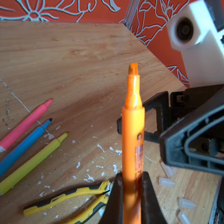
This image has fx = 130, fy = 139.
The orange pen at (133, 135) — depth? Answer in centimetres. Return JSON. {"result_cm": 7.8}
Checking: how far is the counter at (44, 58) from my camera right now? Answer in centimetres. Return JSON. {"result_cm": 37.1}
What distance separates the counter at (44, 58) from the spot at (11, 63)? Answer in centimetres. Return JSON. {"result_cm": 7.4}
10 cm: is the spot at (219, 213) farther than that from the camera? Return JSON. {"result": true}
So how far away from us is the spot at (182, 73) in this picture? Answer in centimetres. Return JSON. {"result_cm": 60.0}
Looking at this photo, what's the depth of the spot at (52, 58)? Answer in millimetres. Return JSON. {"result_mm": 379}
